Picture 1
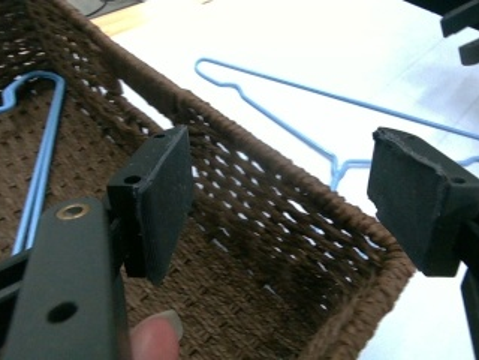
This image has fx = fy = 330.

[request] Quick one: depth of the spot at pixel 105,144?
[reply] 0.309 m
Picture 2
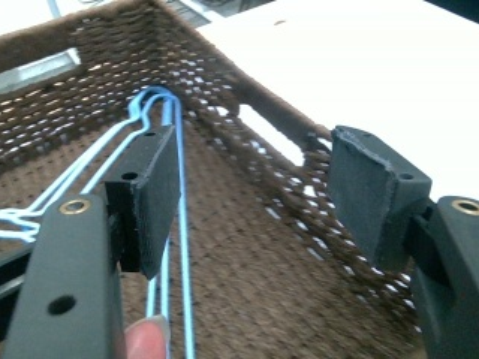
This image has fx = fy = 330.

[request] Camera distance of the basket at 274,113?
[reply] 0.252 m
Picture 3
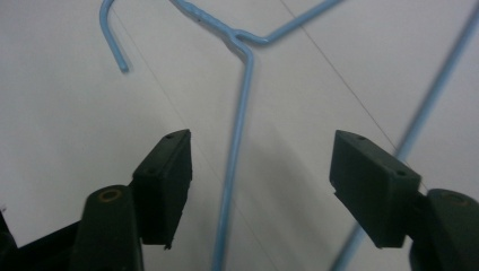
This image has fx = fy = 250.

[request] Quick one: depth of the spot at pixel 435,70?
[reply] 0.143 m
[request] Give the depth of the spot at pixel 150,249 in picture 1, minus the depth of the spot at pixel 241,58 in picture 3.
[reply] -0.060 m
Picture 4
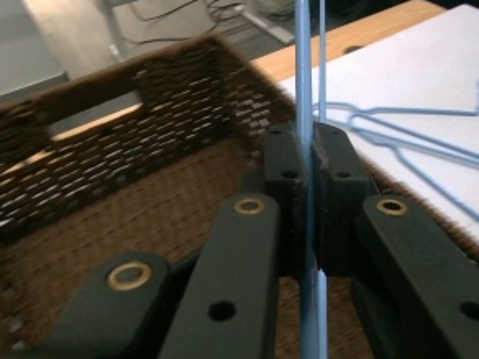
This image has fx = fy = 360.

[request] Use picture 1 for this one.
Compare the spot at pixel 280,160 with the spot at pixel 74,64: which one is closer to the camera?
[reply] the spot at pixel 280,160
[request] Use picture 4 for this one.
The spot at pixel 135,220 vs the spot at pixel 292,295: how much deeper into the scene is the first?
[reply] 0.065 m
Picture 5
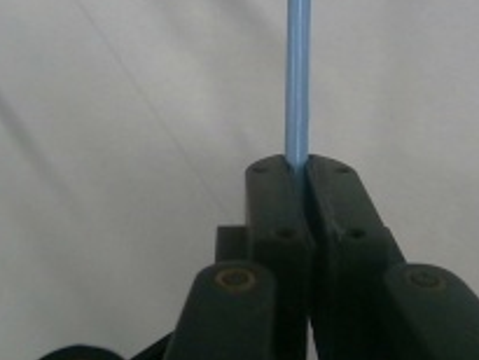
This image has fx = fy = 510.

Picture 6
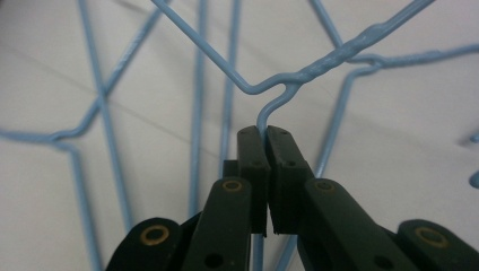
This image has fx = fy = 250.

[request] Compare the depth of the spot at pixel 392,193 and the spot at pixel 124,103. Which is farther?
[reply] the spot at pixel 124,103
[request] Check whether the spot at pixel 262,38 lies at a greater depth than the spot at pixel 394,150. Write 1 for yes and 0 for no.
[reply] 1
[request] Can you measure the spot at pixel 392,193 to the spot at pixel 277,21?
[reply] 0.131 m
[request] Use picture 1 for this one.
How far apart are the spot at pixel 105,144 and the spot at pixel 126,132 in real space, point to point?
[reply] 0.047 m
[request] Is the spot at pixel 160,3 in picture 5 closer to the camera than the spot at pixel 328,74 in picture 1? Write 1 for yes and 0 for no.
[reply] 1
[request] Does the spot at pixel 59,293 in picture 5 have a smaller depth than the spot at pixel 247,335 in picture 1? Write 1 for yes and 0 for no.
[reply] 1
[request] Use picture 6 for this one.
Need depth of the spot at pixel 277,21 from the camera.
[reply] 0.169 m
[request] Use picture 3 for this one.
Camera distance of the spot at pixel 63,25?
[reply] 0.149 m
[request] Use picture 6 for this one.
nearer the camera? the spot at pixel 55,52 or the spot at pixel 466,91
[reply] the spot at pixel 466,91
